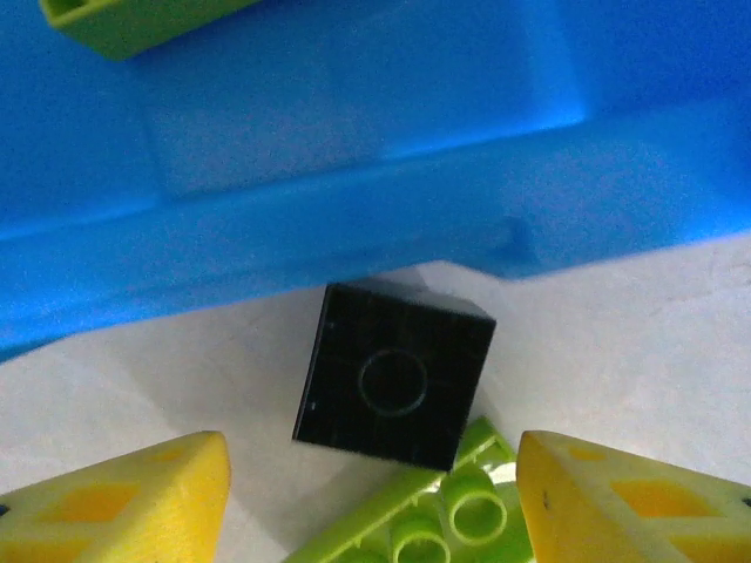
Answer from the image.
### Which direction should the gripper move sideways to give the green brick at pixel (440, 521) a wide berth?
left

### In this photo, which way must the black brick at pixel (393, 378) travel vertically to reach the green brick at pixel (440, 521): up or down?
down

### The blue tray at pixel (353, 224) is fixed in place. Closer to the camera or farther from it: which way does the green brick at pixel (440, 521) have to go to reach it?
closer

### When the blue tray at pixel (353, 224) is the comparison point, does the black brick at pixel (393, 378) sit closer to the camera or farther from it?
farther

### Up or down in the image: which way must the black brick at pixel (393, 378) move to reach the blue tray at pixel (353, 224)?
up

